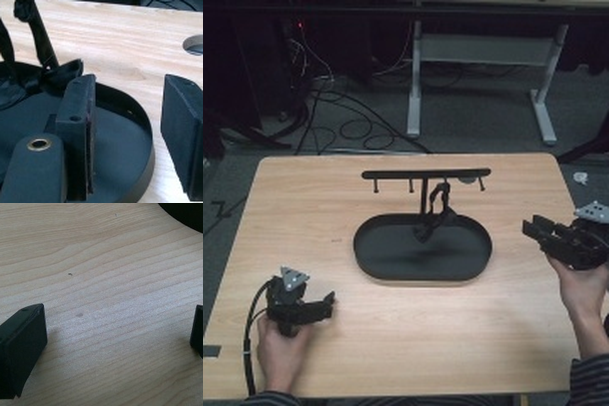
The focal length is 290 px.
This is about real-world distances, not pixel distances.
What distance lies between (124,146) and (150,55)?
0.516ft

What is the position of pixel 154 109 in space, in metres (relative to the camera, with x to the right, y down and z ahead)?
(0.060, 0.009, 0.327)

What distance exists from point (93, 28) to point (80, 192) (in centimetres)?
42.9

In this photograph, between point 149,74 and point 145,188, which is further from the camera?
point 149,74

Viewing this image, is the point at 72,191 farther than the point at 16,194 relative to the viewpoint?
Yes

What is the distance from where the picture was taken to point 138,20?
471mm

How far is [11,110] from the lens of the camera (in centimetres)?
37.4

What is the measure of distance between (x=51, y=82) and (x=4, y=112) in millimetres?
115

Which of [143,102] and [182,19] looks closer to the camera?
[143,102]

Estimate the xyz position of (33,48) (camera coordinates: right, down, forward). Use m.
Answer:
(-0.111, -0.088, 0.475)

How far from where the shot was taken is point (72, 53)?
17.35 inches

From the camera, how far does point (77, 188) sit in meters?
0.078

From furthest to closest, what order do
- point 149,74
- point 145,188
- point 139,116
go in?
point 149,74 → point 139,116 → point 145,188

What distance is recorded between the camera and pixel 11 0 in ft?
2.094

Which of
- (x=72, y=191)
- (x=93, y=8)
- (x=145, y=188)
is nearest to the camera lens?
(x=72, y=191)

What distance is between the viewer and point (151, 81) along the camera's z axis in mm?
360

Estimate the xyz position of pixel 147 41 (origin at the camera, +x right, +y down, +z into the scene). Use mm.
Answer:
(69, -89, 423)

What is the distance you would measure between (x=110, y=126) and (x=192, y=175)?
0.796 feet

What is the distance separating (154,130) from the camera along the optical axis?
1.003 ft

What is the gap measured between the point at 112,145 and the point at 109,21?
0.851ft

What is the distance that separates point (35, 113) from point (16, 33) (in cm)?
22.6

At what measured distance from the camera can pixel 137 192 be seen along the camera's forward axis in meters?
0.247

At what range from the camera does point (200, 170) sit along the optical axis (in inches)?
3.03
